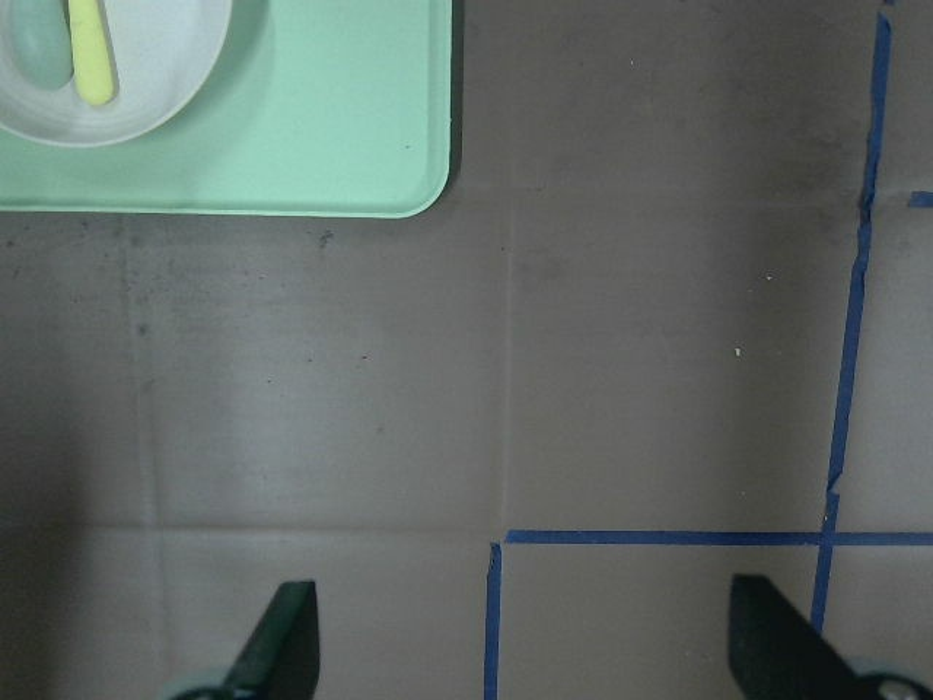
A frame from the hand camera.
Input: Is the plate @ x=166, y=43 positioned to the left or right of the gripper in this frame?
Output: Left.
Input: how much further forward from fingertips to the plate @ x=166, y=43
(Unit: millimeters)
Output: 284 millimetres.
